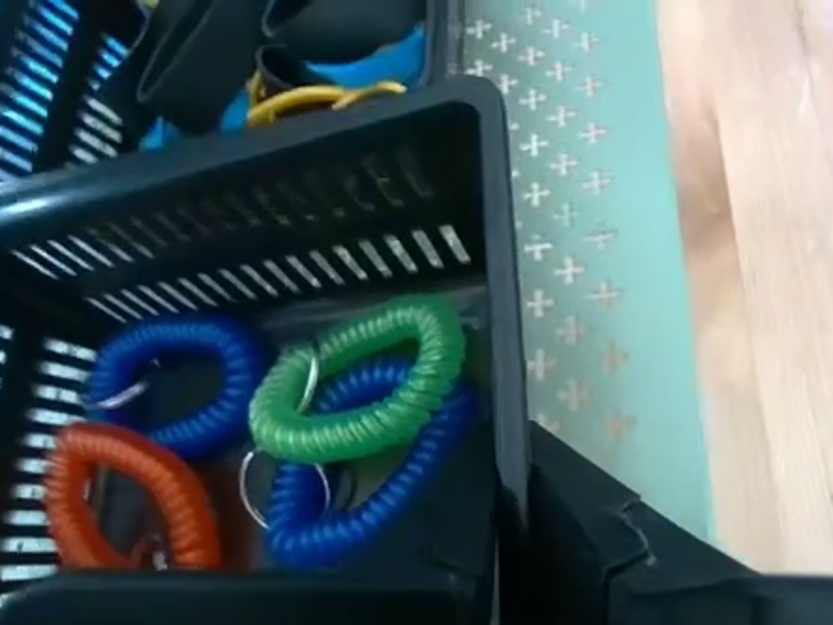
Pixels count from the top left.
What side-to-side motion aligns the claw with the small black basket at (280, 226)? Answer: 48 millimeters left.
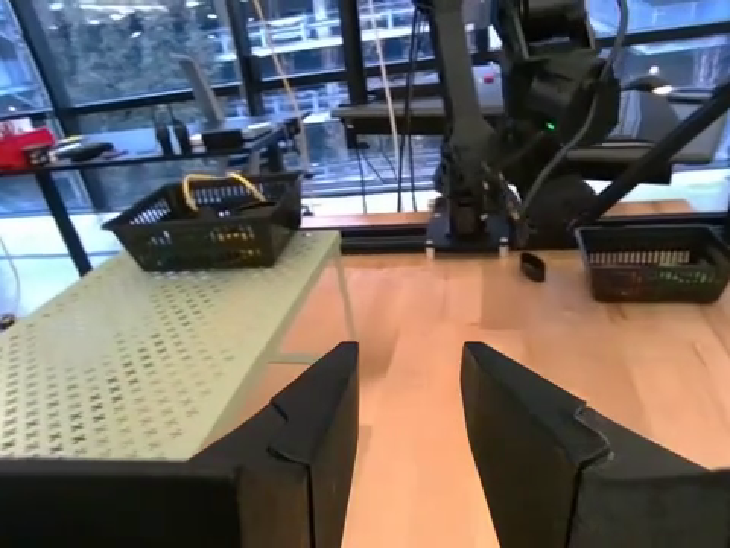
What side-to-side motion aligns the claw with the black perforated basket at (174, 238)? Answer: 170 millimeters left.
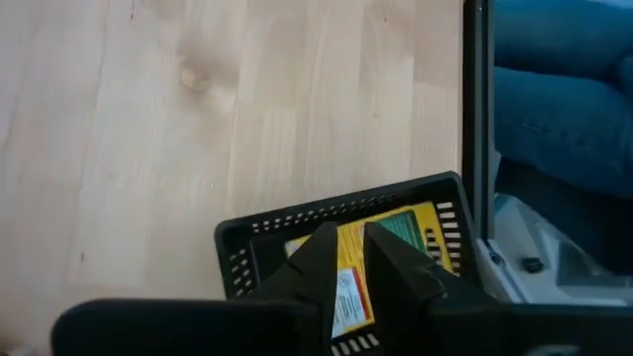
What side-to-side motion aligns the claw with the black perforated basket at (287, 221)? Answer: 30 millimeters left.
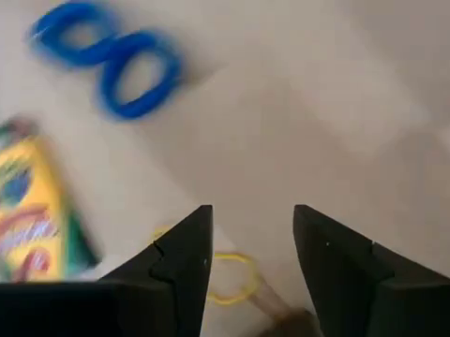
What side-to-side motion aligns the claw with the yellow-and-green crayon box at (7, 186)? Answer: 162 millimeters left.
